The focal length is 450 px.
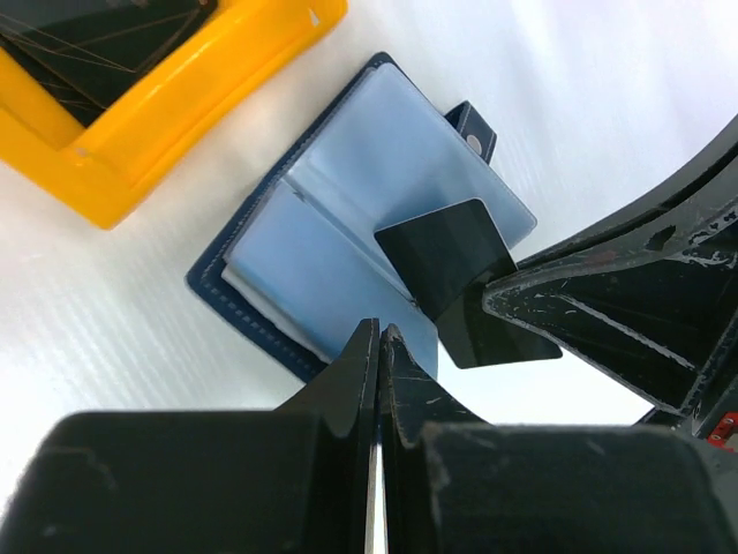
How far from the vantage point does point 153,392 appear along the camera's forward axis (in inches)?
6.87

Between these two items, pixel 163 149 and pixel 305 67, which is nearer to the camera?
pixel 163 149

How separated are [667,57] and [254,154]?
0.881 ft

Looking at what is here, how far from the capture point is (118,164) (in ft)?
0.443

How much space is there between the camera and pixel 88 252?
164 millimetres

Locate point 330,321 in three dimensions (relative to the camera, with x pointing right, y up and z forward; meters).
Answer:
(-0.015, -0.015, 0.155)

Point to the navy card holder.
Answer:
[334, 219]

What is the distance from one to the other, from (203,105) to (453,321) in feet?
0.422

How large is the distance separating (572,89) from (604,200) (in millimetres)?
66

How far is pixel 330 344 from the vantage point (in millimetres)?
153

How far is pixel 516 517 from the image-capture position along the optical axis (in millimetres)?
29

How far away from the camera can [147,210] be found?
0.172 meters

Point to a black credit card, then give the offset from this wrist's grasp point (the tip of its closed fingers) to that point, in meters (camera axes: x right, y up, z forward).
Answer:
(461, 278), offset (0.035, 0.019, 0.035)

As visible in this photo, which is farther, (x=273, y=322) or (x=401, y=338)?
(x=273, y=322)

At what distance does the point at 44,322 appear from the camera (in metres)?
0.160

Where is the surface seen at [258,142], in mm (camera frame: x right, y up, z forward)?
(-48, 56, 187)

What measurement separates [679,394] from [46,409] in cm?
21.8

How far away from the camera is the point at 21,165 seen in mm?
112

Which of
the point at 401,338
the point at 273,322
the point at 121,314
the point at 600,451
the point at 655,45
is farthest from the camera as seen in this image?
the point at 655,45
